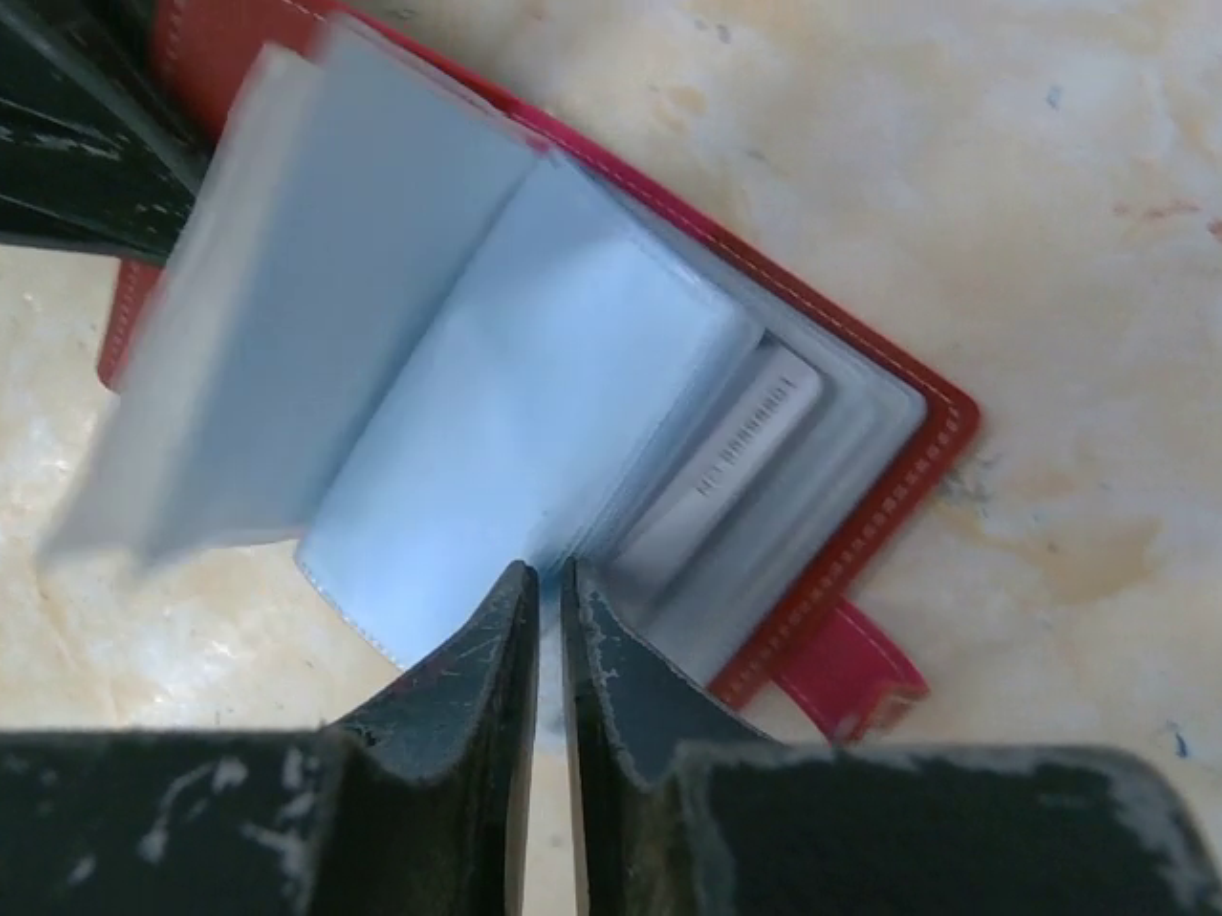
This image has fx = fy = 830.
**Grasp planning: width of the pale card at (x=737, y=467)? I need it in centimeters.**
The pale card at (x=737, y=467): about 1.1 cm.

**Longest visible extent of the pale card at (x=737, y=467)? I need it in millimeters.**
About 50 mm.

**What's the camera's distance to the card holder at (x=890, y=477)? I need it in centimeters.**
Around 14.4 cm.

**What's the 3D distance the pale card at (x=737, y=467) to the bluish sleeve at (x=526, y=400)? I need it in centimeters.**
They're about 3.8 cm apart.

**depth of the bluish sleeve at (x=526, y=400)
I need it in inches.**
Estimated at 5.7 in.

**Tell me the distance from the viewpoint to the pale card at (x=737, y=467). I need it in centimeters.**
Roughly 14.1 cm.

